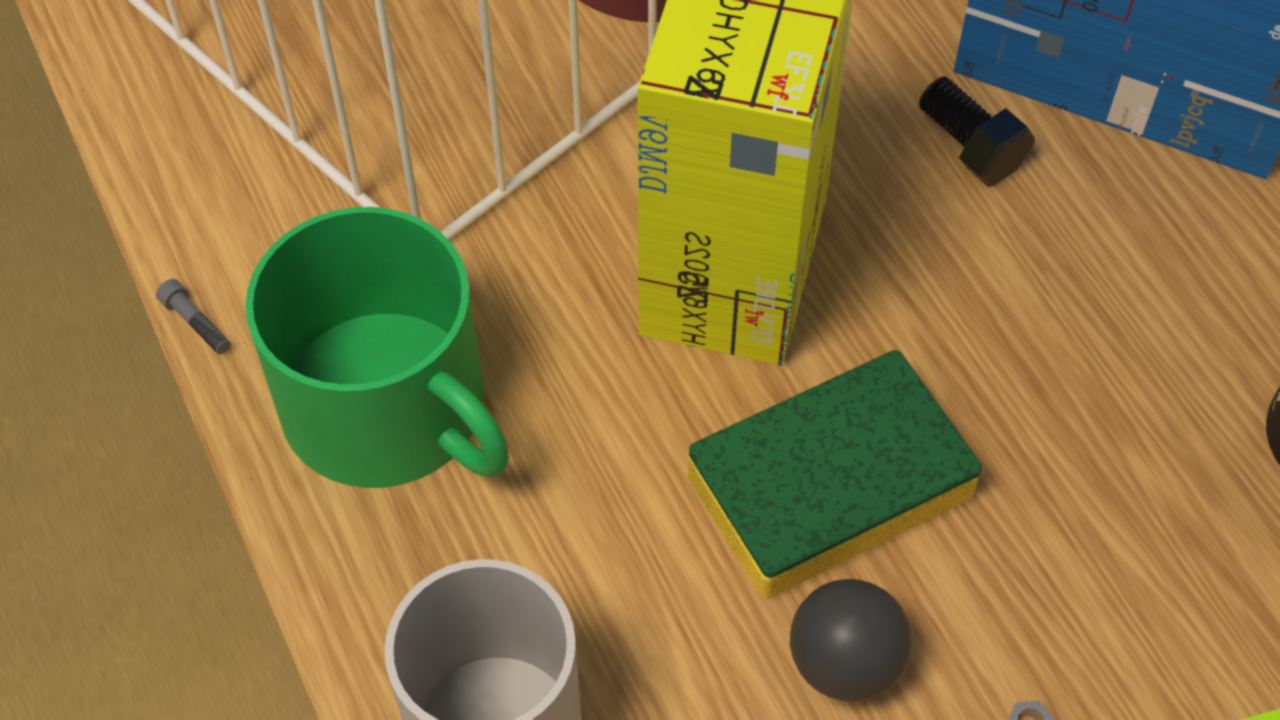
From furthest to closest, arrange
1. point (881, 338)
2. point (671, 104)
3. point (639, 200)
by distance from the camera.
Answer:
point (881, 338) → point (639, 200) → point (671, 104)

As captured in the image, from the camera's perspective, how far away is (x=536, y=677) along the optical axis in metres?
0.726

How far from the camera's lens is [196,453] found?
5.316 ft

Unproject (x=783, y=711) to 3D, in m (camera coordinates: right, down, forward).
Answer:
(0.056, 0.138, 0.722)

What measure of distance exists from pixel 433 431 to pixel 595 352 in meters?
0.092

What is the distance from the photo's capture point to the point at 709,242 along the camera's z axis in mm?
744

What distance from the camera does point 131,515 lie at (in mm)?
1588

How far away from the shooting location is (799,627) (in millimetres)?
703

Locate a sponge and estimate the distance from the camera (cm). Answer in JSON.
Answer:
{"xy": [832, 472], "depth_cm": 74.9}

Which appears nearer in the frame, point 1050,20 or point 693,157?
point 693,157

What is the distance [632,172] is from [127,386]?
922 mm

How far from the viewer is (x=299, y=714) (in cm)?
149.1

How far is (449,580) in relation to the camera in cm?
66.4

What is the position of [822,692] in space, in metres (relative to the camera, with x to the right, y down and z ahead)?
(0.070, 0.128, 0.706)

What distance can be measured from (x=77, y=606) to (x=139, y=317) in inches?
11.46

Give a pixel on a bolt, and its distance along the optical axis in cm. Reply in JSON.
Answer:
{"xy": [191, 314], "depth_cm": 81.1}

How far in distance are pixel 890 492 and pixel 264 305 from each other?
266mm

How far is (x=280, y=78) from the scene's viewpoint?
32.65 inches

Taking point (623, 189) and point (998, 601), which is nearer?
point (998, 601)
